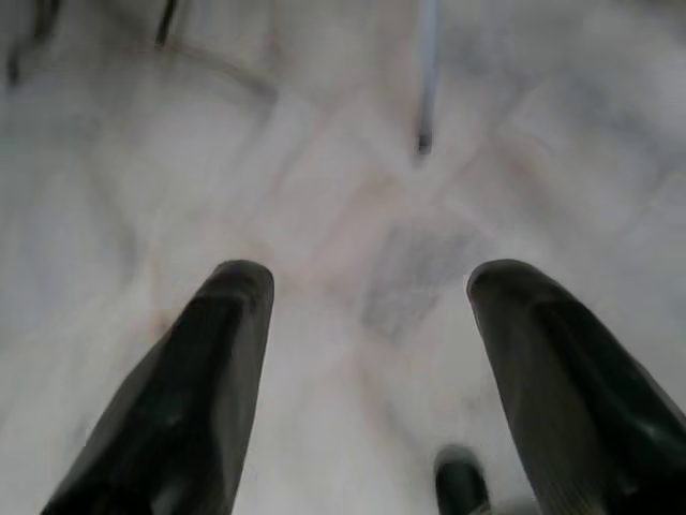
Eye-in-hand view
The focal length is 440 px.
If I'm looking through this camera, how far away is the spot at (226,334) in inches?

Approximately 2.6 inches

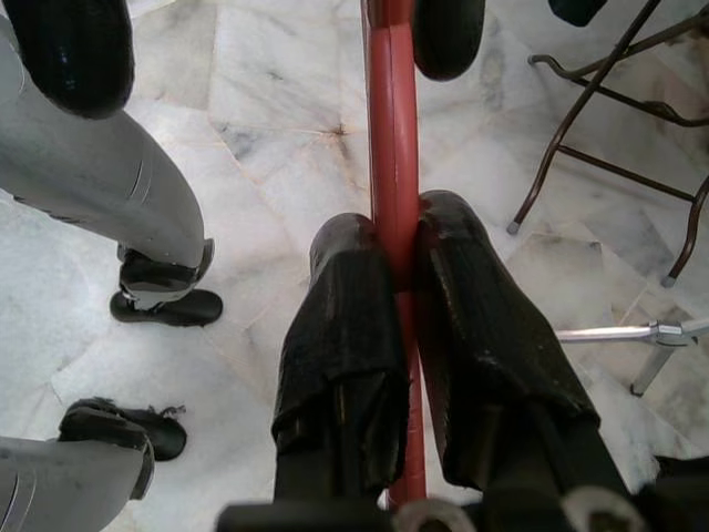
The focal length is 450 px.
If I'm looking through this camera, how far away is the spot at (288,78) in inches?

Approximately 39.7 inches

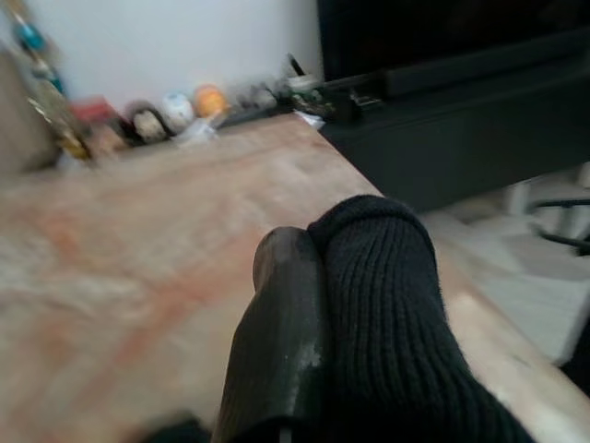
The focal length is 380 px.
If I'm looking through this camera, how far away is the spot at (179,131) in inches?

Approximately 41.9 inches

